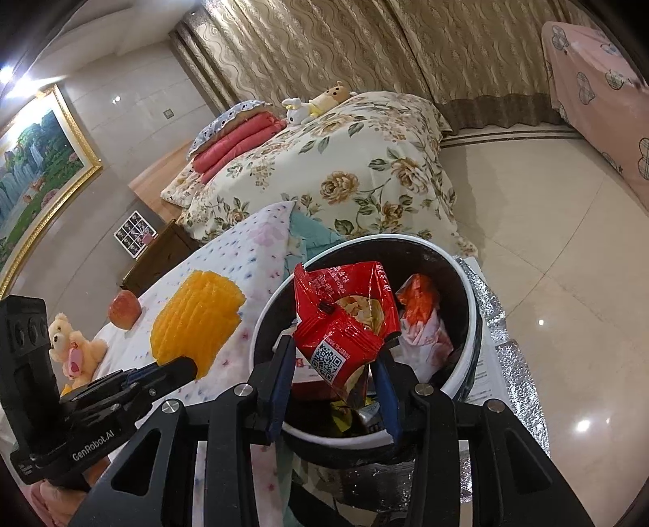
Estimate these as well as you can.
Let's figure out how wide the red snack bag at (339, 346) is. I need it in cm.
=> approximately 4.5 cm
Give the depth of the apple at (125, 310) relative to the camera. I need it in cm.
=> approximately 41.2 cm
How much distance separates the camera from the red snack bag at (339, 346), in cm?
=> approximately 10.2 cm
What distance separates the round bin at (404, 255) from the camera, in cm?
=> approximately 24.3 cm
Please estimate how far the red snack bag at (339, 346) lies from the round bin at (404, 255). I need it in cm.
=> approximately 16.6 cm
